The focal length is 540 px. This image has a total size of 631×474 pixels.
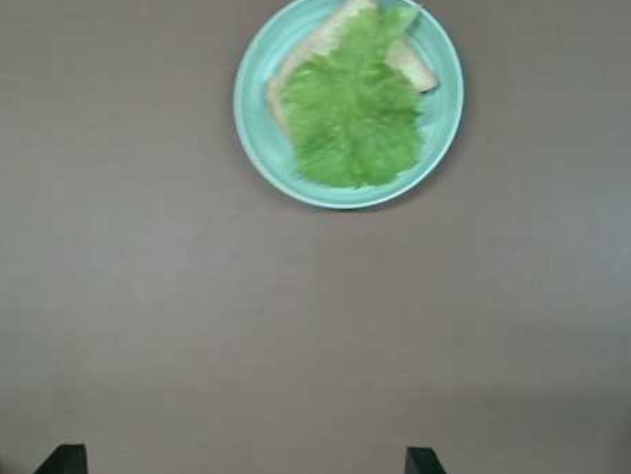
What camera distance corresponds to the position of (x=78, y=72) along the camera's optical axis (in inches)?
20.95

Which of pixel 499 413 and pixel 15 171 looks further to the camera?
pixel 15 171

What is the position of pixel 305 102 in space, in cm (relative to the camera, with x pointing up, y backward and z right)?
(11.5, -47.3, -1.0)

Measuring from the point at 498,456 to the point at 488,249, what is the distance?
0.603 ft

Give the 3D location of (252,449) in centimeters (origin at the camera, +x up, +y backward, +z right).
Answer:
(-20.0, -49.0, -5.9)

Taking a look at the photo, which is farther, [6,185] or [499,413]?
[6,185]

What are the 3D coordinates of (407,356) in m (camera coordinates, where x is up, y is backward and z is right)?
(-0.109, -0.487, 0.083)

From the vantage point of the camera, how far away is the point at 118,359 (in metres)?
0.507

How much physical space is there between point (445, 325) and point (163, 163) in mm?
305

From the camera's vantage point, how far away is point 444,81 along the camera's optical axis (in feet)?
1.609

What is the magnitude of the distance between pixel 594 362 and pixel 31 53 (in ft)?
1.997

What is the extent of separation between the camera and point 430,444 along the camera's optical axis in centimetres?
47.9

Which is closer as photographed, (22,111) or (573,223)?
(573,223)

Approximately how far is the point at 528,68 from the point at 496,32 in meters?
0.043

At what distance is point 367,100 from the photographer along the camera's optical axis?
1.552ft

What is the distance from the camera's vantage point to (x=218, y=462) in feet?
1.612

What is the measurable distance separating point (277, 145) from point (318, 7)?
0.130 metres

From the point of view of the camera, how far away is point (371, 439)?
0.483m

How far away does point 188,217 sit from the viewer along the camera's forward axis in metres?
0.513

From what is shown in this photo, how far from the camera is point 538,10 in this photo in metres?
0.502

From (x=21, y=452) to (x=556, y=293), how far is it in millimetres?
534
